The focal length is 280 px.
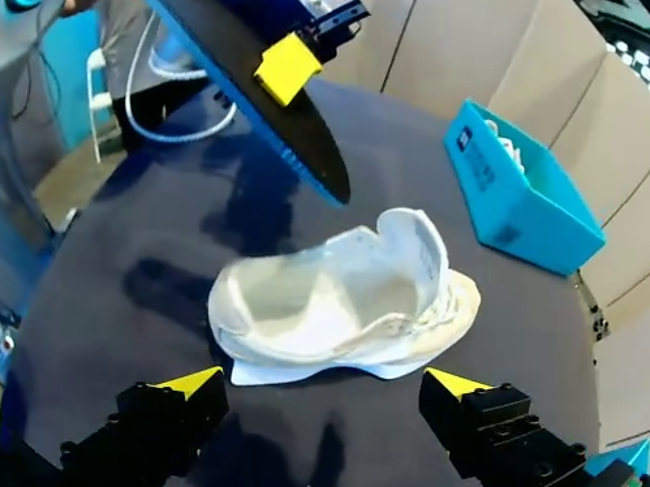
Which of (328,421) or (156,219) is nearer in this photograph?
(328,421)

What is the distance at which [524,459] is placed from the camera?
3.8cm

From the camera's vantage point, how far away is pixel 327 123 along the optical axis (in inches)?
22.00

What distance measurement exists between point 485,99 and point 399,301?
1821mm

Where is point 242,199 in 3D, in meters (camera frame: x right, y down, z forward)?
(-0.113, -0.062, 0.366)

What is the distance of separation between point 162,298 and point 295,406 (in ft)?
0.588

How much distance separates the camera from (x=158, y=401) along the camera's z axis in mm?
57

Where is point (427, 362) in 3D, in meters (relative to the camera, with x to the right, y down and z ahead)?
(0.117, 0.132, 0.272)

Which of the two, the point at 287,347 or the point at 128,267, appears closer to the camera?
the point at 287,347

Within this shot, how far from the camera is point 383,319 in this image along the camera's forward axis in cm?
16.8

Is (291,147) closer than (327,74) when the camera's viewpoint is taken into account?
Yes

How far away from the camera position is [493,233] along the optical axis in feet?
1.322

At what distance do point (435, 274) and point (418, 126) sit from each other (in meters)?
0.638

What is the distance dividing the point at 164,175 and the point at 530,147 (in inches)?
34.57

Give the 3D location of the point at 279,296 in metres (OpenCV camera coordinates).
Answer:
(-0.035, 0.040, 0.203)

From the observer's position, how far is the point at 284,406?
21.8 centimetres

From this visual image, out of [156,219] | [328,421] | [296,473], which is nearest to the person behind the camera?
[296,473]

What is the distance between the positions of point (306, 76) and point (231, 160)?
33.5 centimetres

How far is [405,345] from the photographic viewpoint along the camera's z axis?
0.226 meters

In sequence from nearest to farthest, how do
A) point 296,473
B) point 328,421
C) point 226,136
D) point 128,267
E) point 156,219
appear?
point 296,473
point 328,421
point 128,267
point 156,219
point 226,136

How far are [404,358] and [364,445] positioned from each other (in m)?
0.095

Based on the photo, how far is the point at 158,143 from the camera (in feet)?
1.371

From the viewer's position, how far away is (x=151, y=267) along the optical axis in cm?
27.3
